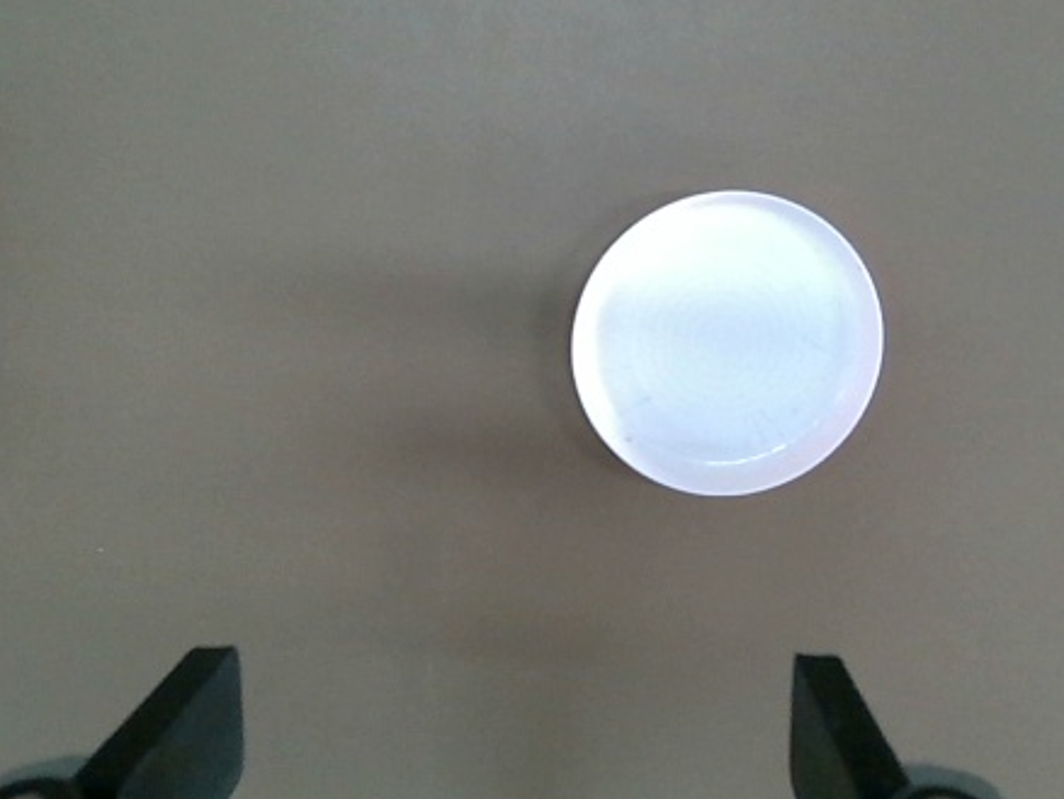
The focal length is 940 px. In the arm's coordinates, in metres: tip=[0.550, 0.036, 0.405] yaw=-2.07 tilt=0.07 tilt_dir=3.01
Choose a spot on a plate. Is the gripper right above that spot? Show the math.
Plate: at (727, 338)
Going straight down, the gripper lands at: (543, 309)
Error right in the image: about 0.110 m
Error up in the image: about -0.018 m
Image right, in the arm's axes = (cos(yaw), sin(yaw)) = (cos(-2.07), sin(-2.07)) = (-0.479, -0.878)
Image up, in the arm's axes = (-sin(yaw), cos(yaw)) = (0.878, -0.479)
Move = error right * image right + error up * image up = 0.110 * (-0.479, -0.878) + (-0.018) * (0.878, -0.479) = (-0.068, -0.088) m
New position = tip + move = (0.550, 0.036) + (-0.068, -0.088) = (0.482, -0.052) m
Length of the move = sqrt((-0.068)^2 + (-0.088)^2) = 0.111 m
Lined up (within 0.02 m)? 0.111 >= 0.02, so no
